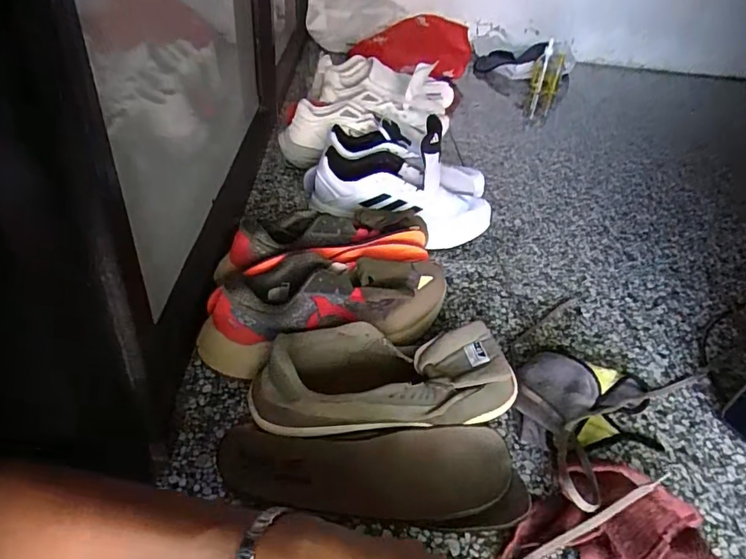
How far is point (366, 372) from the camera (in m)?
0.482
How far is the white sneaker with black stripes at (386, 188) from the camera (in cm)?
81.4
